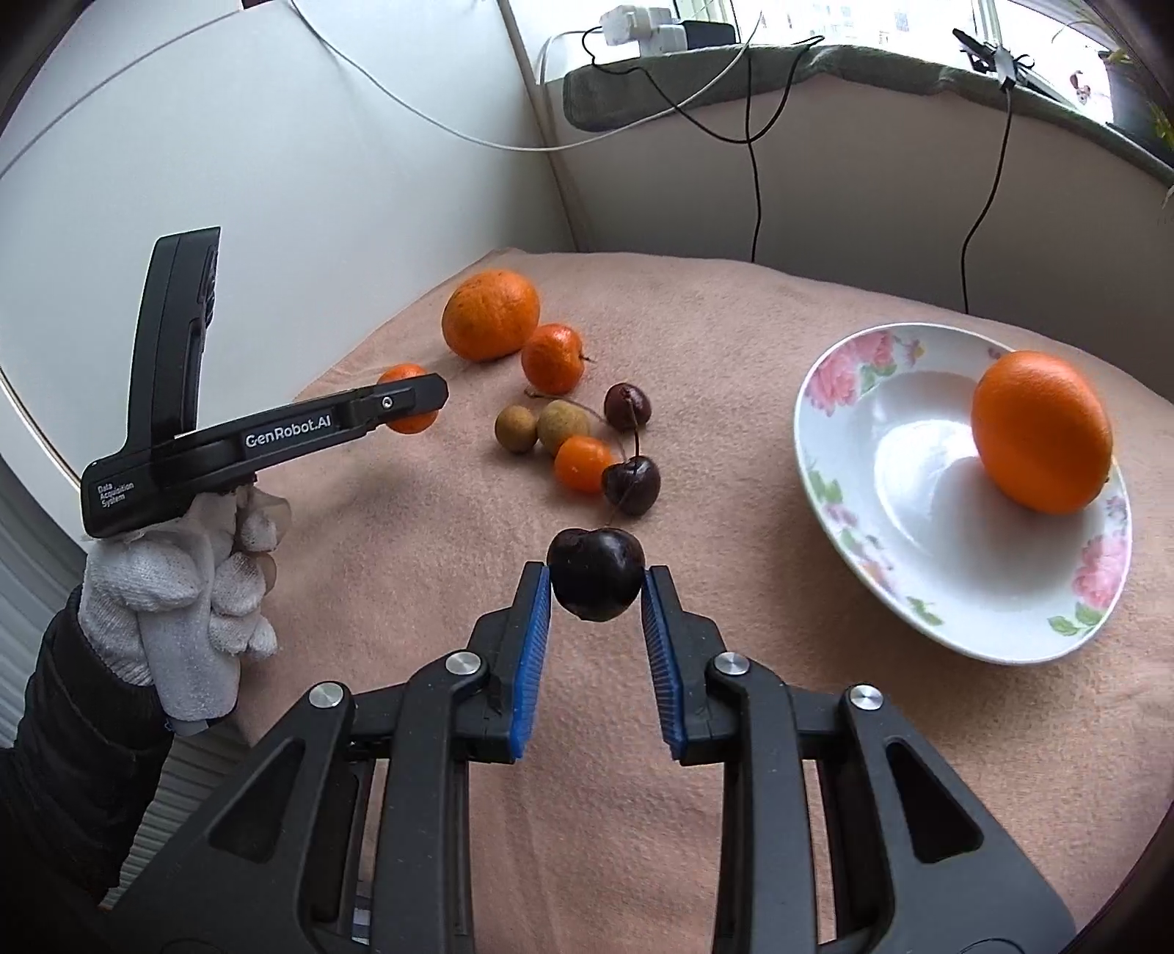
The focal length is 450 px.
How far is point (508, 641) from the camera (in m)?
0.084
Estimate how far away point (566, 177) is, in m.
0.505
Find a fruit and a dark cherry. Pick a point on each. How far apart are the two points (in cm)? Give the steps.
Fruit: pixel (491, 312), depth ≈ 28.2 cm
Dark cherry: pixel (596, 568), depth ≈ 11.1 cm
Difference across the image ≈ 14.3 cm
Depth difference = 28.2 − 11.1 = 17.1 cm
Distance = √(difference across the image² + depth difference²) = √(14.3² + 17.1²) = 22.3 cm
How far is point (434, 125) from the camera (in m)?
0.349
